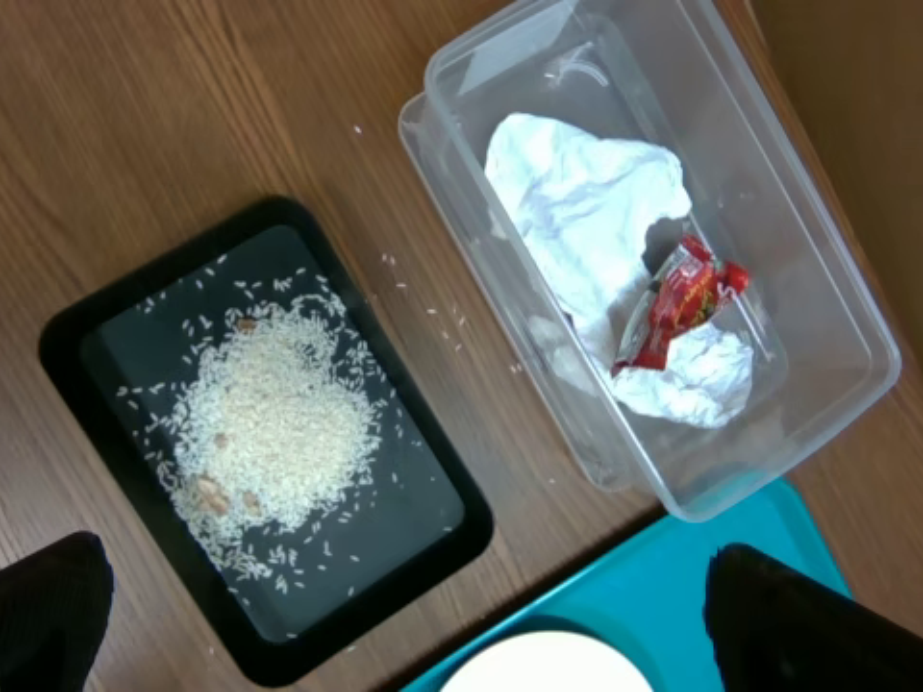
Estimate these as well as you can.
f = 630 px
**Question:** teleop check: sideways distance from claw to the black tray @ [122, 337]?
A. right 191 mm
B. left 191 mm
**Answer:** B

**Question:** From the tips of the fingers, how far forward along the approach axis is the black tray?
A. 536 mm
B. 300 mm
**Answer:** B

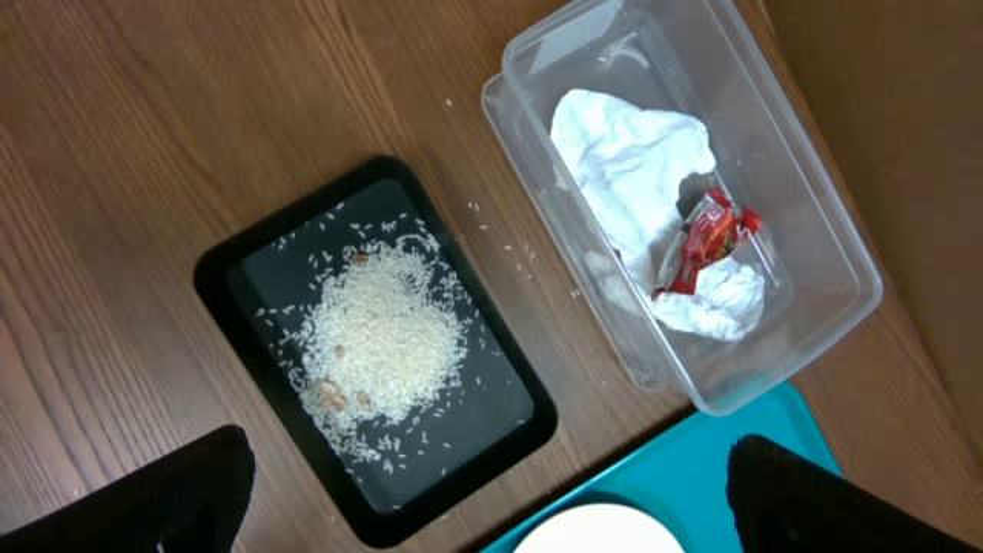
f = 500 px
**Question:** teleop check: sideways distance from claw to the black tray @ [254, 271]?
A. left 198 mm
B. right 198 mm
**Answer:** A

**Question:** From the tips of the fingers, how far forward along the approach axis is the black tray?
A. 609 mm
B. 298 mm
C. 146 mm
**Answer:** B

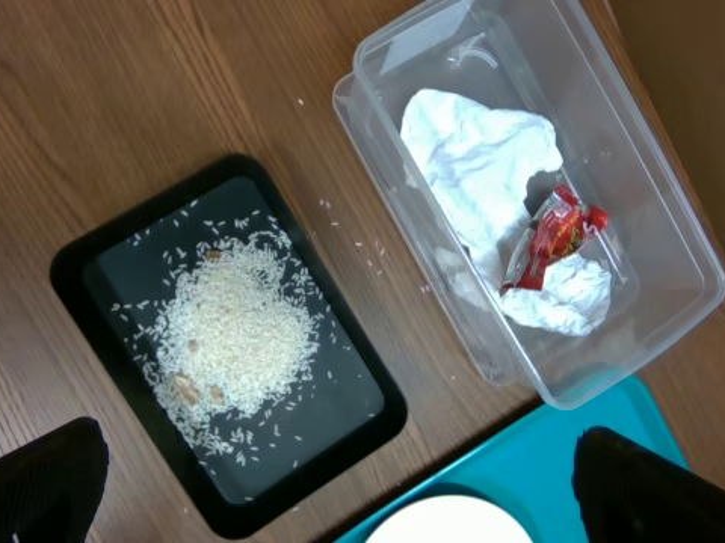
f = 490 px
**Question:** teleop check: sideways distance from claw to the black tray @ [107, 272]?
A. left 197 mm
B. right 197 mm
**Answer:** A

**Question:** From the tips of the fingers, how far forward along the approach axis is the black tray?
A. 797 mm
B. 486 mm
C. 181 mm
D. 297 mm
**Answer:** D

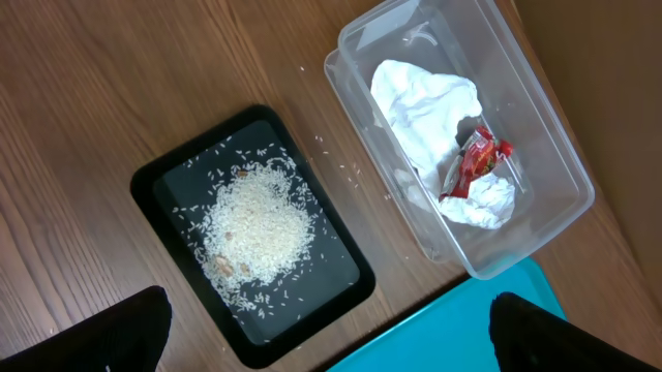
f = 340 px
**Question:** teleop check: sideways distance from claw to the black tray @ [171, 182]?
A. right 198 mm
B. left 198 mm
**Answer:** B

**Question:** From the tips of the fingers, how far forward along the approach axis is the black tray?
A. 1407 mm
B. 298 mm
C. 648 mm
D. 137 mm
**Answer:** B

